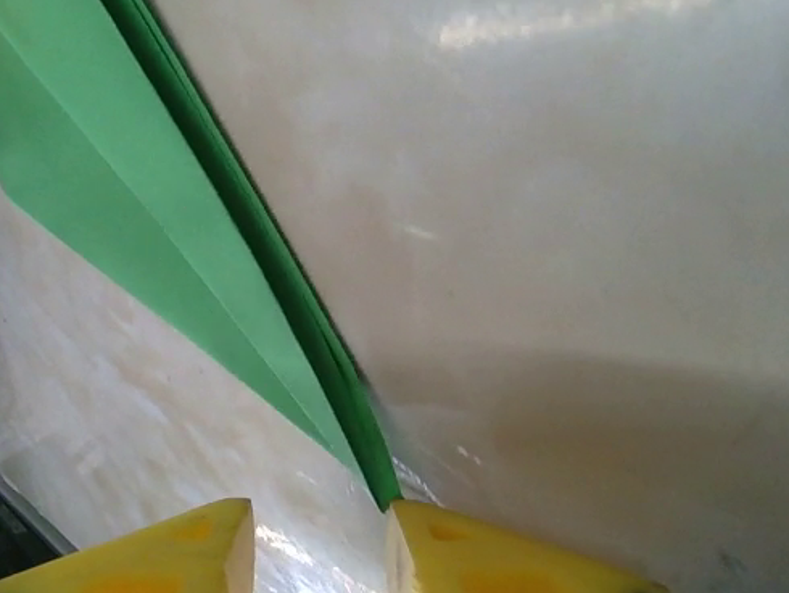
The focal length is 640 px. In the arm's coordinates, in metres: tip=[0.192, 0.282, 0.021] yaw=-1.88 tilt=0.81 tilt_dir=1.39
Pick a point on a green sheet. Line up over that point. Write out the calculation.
Green sheet: at (95, 129)
Where the gripper would land: (364, 493)
Gap right in the image ≈ -0.071 m
Gap up in the image ≈ 0.042 m
Image right, in the arm's axes = (cos(yaw), sin(yaw)) = (cos(-1.88), sin(-1.88)) = (-0.304, -0.953)
Image up, in the arm's axes = (-sin(yaw), cos(yaw)) = (0.953, -0.304)
Move = gap right · image right + gap up · image up = -0.071 · (-0.304, -0.953) + 0.042 · (0.953, -0.304) = (0.062, 0.055) m
Goal = tip + move = (0.192, 0.282) + (0.062, 0.055) = (0.254, 0.337) m
Length of the move = √(0.062² + 0.055²) = 0.083 m
Lined up before the move (within 0.02 m)? 0.083 ≥ 0.02, so no
